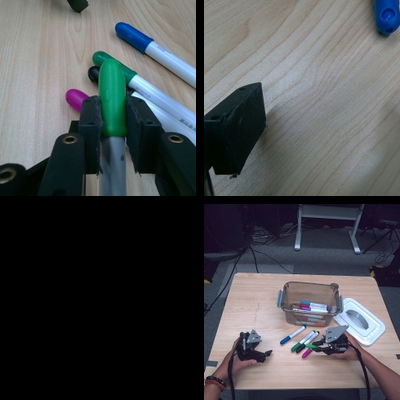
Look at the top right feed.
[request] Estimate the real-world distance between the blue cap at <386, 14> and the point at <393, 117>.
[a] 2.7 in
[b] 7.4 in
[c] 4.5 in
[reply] [a]
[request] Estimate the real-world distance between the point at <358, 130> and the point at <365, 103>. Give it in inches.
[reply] 0.7 in
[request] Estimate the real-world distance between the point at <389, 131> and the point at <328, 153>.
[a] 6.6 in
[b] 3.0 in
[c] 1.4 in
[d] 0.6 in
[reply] [c]
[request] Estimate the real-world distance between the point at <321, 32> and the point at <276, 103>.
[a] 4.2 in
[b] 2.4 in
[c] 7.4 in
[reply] [b]
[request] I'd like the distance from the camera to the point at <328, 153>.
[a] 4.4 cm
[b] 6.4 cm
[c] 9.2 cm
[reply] [c]
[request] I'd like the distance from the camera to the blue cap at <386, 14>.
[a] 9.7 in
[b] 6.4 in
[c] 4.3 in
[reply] [c]
